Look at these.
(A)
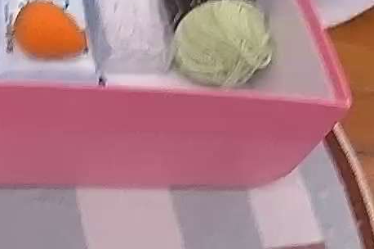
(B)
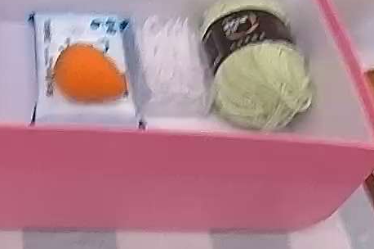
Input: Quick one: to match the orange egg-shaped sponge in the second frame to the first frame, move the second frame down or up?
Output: up
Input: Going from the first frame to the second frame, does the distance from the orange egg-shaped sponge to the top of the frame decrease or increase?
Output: increase
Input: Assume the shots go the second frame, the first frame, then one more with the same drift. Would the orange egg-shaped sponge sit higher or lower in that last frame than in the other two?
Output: higher
